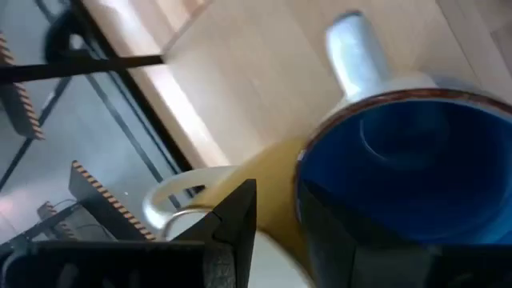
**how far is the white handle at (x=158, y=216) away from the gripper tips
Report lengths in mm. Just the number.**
88

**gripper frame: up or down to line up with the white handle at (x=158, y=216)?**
down

